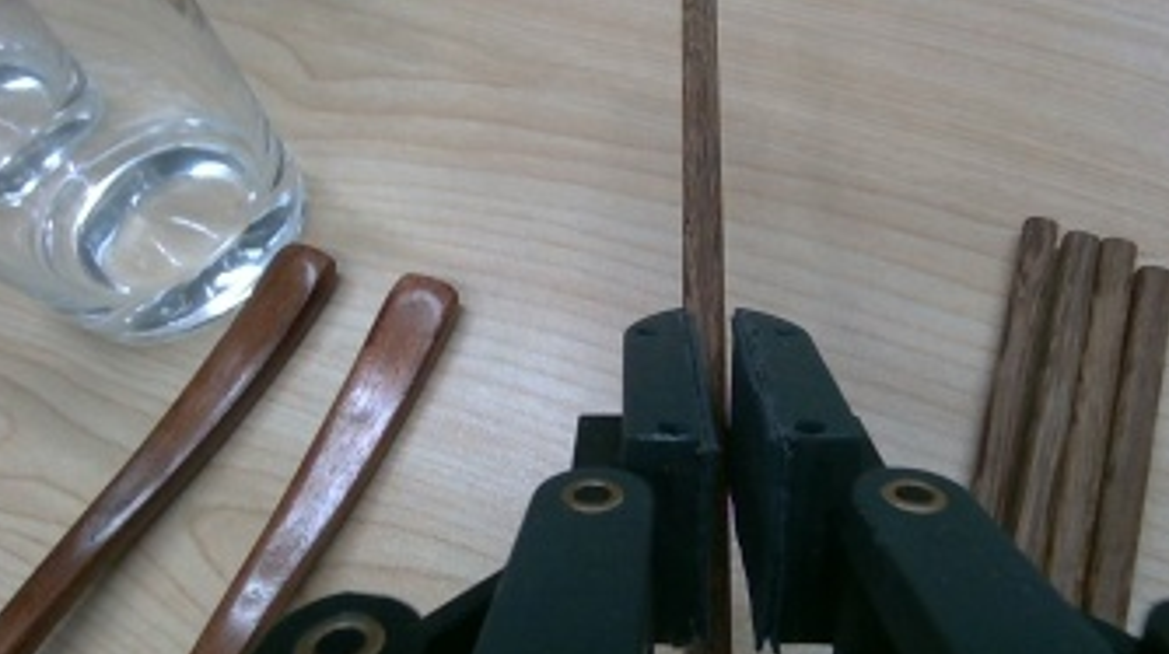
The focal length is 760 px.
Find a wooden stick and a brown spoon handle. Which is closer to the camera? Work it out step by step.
Wooden stick: at (1146, 351), depth ≈ 14.6 cm
Brown spoon handle: at (253, 351), depth ≈ 16.7 cm
Depths: 14.6 < 16.7
Closer to the camera: wooden stick
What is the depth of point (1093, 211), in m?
0.171
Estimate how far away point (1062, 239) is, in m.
0.168
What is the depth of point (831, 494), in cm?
7.5
